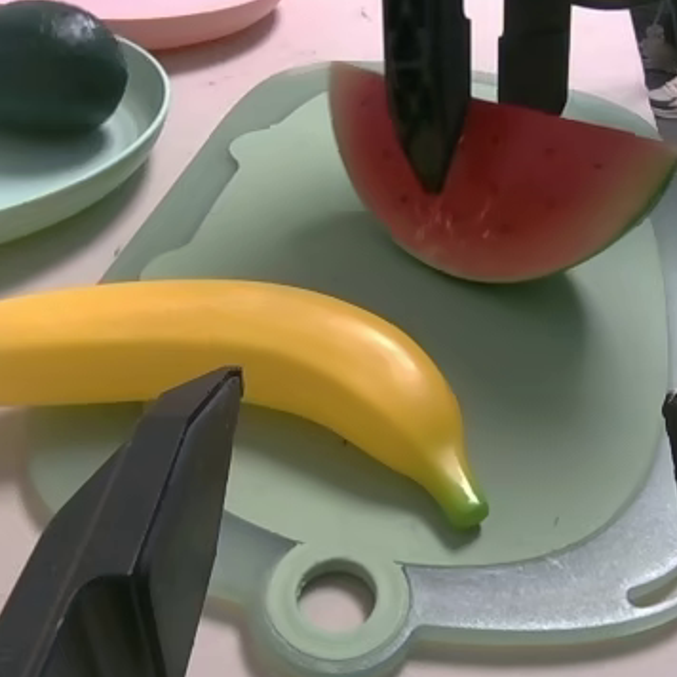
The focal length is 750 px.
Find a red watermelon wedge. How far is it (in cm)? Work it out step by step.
Location: (546, 191)
Endpoints: (465, 278), (507, 104)
Apparent size = √((507 − 465)² + (278 − 104)²) = 179 px
True size ≈ 5.8 cm
Depth = focal length × true size / apparent size = 750 × 5.8 / 179 = 24.3 cm
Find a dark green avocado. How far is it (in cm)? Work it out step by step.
Location: (35, 67)
Endpoints: (21, 2), (21, 132)
Apparent size = 132 − 2 = 130 px
True size ≈ 5.0 cm
Depth = focal length × true size / apparent size = 750 × 5.0 / 130 = 28.8 cm
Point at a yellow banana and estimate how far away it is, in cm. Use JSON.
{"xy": [322, 358], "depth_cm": 19.3}
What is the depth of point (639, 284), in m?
0.266
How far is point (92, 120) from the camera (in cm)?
31.8
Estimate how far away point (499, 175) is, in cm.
24.8
